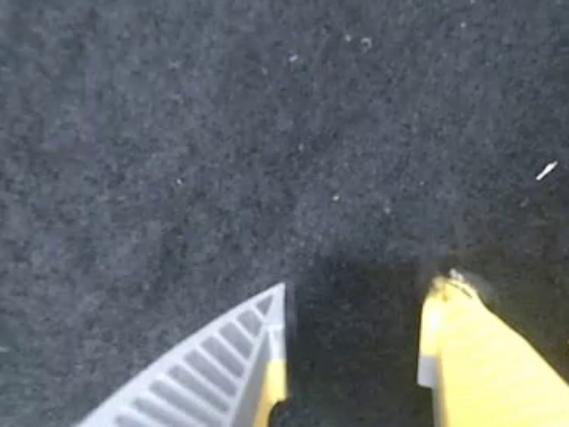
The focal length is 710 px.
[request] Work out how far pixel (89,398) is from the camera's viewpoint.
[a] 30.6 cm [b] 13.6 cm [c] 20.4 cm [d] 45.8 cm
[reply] b
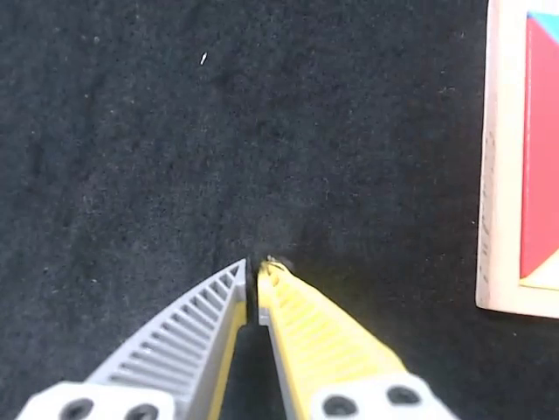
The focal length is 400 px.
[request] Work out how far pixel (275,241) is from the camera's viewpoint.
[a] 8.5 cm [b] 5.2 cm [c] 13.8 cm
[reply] c
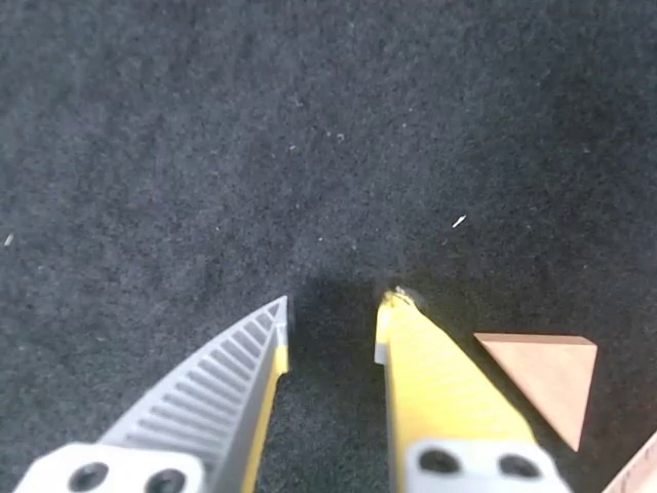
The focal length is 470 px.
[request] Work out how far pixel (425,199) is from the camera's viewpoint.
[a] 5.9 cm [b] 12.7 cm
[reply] b
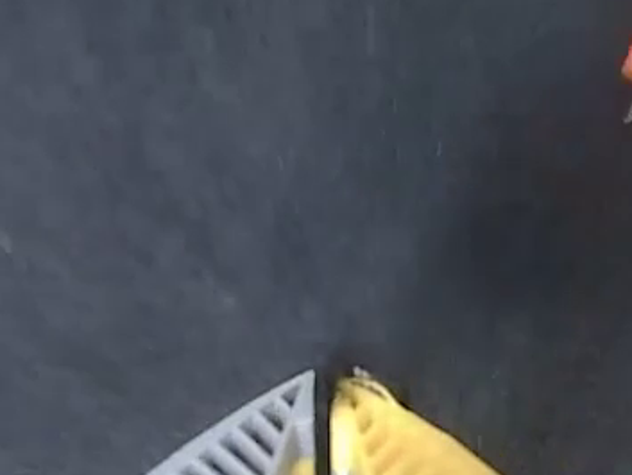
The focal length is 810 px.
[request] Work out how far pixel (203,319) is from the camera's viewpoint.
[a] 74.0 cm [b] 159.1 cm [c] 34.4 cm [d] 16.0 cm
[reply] d
